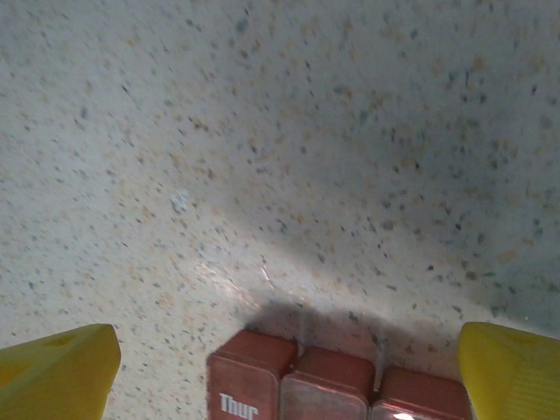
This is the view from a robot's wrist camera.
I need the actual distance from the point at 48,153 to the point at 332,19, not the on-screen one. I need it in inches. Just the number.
5.8
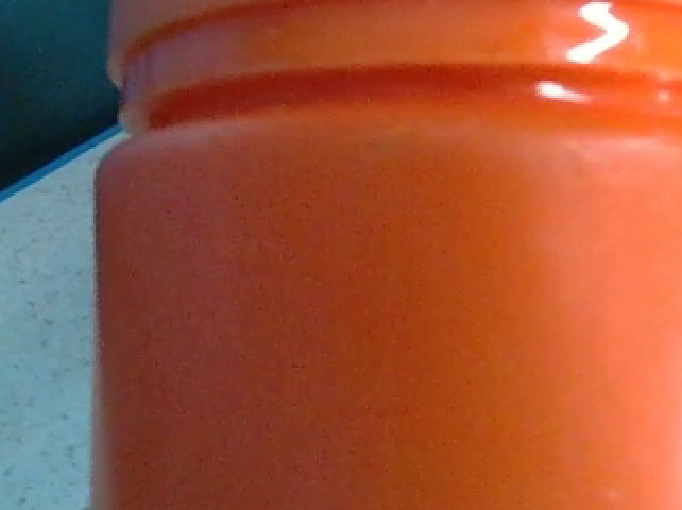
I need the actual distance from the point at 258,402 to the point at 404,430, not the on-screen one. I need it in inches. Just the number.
0.3
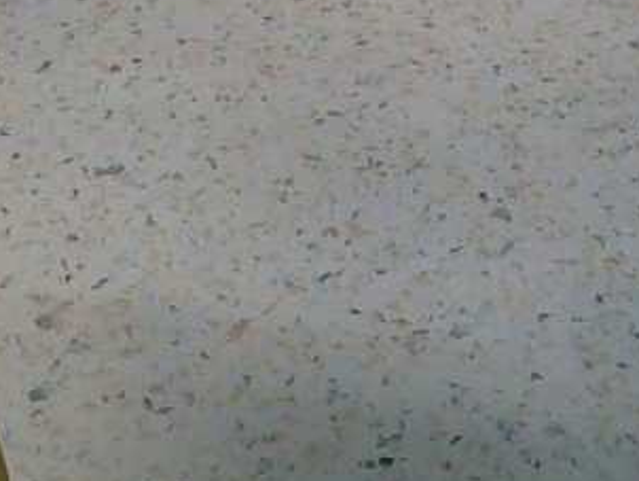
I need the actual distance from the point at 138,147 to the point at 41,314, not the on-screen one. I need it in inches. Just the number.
2.0
